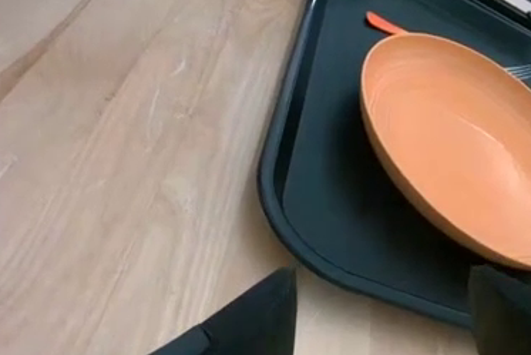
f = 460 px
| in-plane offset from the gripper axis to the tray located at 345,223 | left by 5 millimetres, then down by 60 millimetres |
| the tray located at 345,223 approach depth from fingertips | 182 millimetres |
